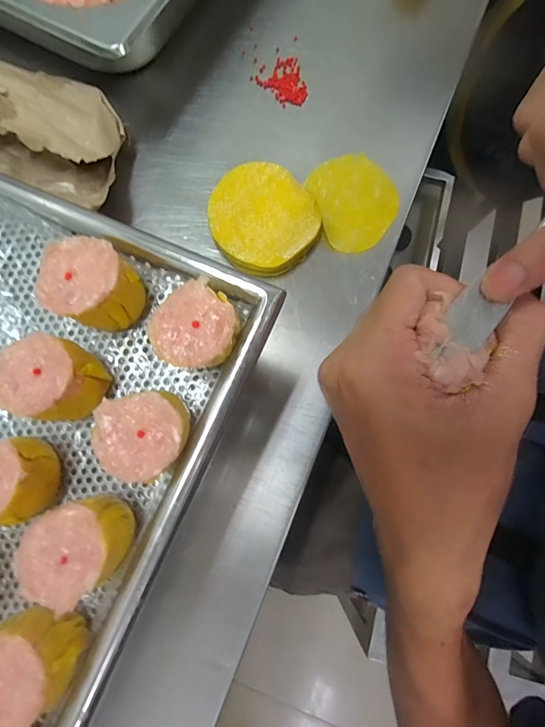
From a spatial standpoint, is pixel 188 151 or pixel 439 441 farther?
pixel 188 151

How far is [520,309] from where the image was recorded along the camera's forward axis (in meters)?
0.156

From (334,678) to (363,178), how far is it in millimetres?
1248

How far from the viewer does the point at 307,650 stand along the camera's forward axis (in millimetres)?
1047

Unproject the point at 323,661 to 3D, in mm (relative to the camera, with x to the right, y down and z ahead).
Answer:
(141, 819, 1053)

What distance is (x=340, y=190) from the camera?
29.1cm

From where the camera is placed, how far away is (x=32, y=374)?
15.8cm

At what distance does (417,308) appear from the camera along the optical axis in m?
0.153

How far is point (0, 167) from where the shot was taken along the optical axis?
27.0 cm

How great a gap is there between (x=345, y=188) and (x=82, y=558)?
0.932ft

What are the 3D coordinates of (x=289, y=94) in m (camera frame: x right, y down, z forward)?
(0.013, -0.215, 0.306)

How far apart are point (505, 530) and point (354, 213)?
0.318 meters

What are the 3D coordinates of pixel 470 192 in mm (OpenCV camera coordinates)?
(332, -287, 641)

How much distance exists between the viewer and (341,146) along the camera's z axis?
0.672 metres

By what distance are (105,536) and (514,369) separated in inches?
6.79

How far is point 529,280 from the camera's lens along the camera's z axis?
144 millimetres

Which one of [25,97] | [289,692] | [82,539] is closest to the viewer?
[82,539]

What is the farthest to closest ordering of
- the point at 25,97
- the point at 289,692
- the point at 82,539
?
the point at 289,692
the point at 25,97
the point at 82,539

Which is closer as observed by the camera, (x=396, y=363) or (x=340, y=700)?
(x=396, y=363)

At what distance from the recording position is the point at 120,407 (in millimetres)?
150

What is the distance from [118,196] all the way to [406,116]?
55.6 cm

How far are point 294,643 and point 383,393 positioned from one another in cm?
117.2

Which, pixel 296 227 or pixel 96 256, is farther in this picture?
pixel 296 227
